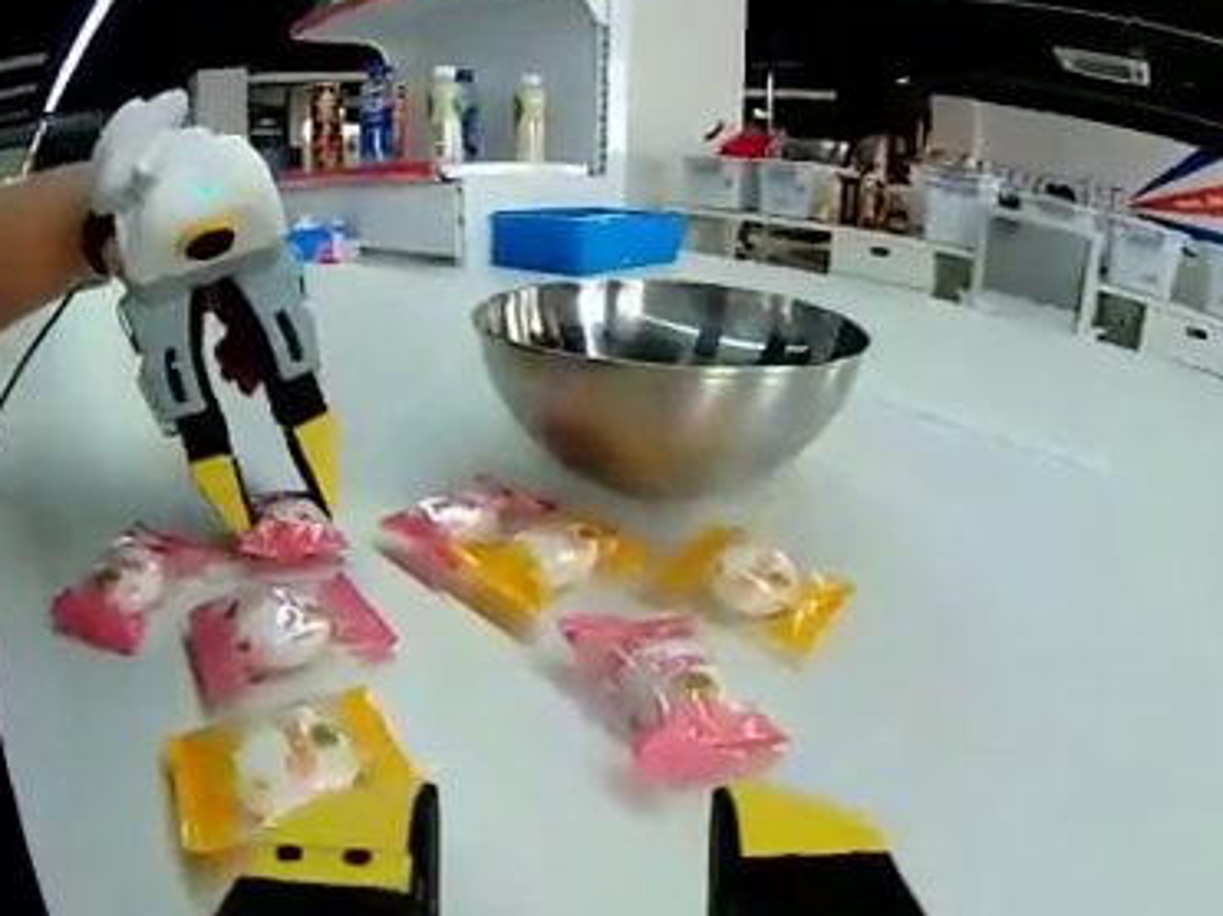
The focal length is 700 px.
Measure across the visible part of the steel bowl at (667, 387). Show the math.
Physical size ~ 15.6 cm
Opposite edges: (499, 390), (848, 390)
Apparent size = 848 - 499 = 349 px
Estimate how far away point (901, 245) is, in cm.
214.8
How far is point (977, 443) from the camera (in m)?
0.435
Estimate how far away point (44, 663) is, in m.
0.208
